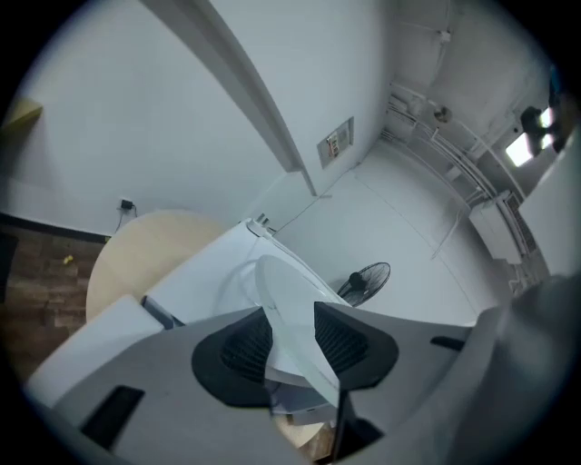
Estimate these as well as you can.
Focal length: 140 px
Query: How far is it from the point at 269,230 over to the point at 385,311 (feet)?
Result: 6.3 ft
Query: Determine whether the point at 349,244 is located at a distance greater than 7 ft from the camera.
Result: No
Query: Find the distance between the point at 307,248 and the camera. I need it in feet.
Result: 6.2 ft
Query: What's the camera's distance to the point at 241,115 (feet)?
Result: 2.3 ft
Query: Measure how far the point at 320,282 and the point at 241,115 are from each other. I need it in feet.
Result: 3.4 ft
